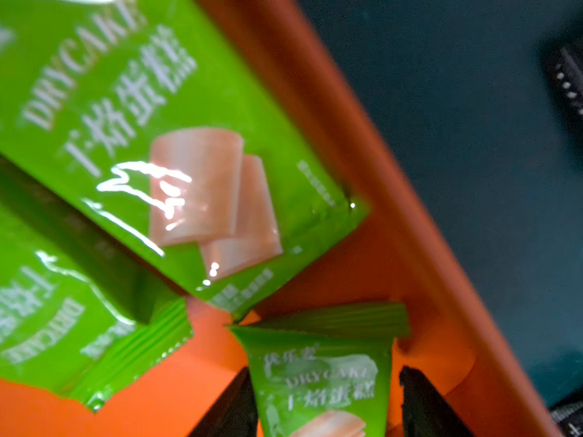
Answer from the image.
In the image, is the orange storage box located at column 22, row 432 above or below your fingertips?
below
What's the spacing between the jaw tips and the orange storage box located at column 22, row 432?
about 115 millimetres
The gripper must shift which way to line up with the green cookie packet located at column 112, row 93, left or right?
left
